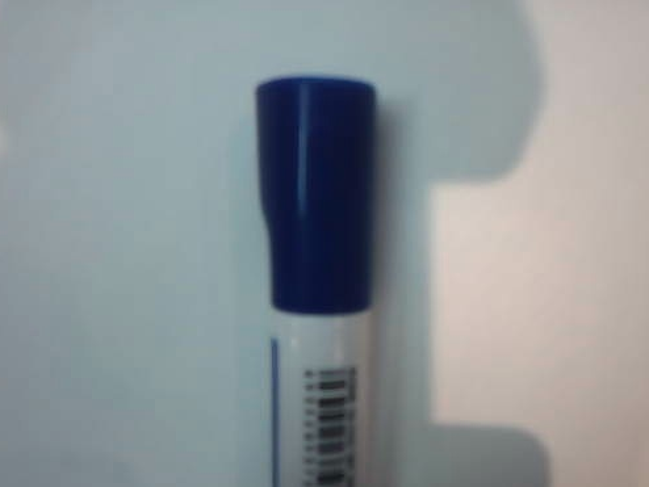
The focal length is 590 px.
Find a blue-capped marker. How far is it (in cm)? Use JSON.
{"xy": [314, 118], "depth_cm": 7.2}
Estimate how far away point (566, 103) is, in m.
0.08
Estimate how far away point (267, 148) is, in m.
0.07
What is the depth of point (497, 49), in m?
0.08
